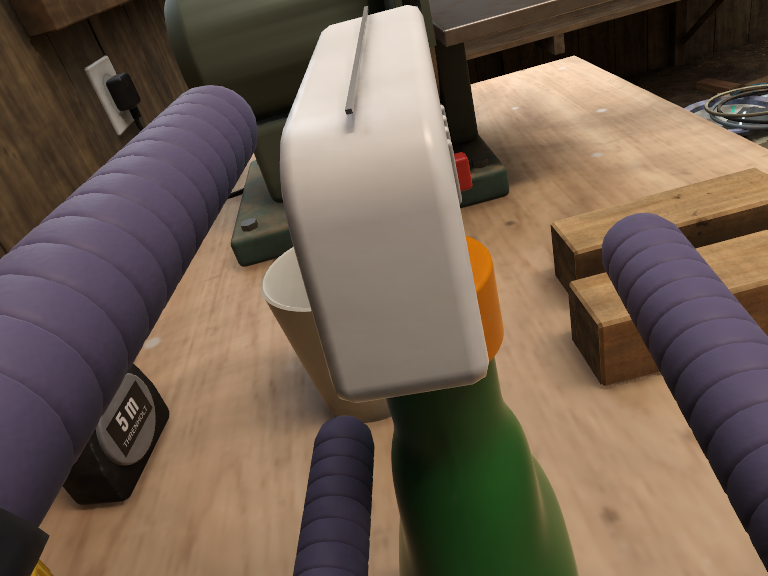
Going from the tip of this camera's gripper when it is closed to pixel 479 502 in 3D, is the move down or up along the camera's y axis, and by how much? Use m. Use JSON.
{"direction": "down", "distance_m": 0.052}

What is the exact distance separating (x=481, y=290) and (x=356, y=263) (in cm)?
3.9

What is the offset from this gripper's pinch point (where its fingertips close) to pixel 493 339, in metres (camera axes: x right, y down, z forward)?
(0.018, 0.013, -0.022)

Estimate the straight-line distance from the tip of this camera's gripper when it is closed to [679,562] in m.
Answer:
0.19

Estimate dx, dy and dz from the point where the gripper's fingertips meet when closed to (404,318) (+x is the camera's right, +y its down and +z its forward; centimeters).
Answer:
(-0.1, 0.7, -5.9)

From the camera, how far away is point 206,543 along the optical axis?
0.30 metres

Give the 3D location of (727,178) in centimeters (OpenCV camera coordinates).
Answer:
(22.5, -7.2, 38.2)

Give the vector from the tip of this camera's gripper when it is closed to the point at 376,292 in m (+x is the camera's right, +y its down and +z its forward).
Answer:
(-0.005, 0.003, -0.060)

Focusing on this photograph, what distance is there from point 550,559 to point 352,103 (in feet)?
0.40

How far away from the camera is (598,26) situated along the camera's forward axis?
317.3 cm

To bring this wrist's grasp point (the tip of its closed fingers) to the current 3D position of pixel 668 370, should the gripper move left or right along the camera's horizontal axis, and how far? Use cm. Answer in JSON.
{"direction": "right", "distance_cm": 4.2}

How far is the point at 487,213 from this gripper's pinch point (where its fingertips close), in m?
0.39

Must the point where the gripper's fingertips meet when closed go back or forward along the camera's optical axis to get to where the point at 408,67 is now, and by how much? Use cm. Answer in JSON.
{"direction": "back", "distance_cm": 4.9}

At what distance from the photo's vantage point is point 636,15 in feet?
10.39

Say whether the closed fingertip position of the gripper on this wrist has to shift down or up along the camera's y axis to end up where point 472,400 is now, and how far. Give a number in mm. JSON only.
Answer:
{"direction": "down", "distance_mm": 27}

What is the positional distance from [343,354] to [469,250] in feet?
0.15

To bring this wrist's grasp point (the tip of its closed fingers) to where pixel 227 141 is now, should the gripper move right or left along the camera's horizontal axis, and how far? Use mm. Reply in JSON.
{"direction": "left", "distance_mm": 30}

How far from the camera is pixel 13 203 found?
1.588 ft

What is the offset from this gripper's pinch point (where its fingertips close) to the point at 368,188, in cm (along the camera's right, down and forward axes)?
(-0.6, -1.0, -6.4)

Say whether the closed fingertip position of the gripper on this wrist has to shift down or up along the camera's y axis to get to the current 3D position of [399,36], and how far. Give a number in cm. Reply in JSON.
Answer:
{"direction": "up", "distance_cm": 4.4}
